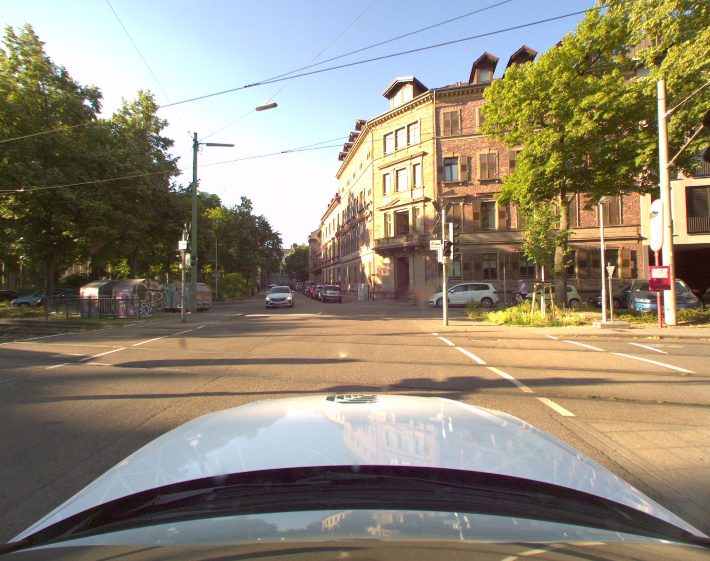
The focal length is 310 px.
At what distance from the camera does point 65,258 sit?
17.3 metres

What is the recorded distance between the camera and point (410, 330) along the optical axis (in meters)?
10.1

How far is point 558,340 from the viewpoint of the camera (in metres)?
8.08

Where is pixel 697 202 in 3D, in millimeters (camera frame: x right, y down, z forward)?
(23447, -5293, 21794)

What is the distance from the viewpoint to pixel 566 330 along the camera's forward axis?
9.36 metres

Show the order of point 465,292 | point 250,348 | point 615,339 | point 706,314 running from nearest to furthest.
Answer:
point 250,348 < point 615,339 < point 706,314 < point 465,292

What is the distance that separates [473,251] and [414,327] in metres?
16.0

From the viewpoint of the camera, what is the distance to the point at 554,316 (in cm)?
1157

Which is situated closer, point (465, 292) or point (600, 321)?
point (600, 321)

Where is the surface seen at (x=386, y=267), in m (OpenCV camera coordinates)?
(2.83, -1.15, 28.16)

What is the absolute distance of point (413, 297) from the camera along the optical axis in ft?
85.3

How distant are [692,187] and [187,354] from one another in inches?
1252

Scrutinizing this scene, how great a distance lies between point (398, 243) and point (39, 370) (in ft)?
76.0

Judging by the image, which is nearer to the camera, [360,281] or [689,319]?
[689,319]

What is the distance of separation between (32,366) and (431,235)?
23.6m

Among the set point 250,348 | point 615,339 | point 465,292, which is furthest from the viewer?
point 465,292

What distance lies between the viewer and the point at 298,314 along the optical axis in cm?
1603

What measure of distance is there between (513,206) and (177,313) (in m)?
21.1

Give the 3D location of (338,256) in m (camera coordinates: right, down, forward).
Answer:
(-2.30, -3.41, 43.79)

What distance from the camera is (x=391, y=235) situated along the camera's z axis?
2778 centimetres

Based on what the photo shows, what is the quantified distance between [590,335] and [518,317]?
3072 mm

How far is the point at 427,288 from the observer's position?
25.5m
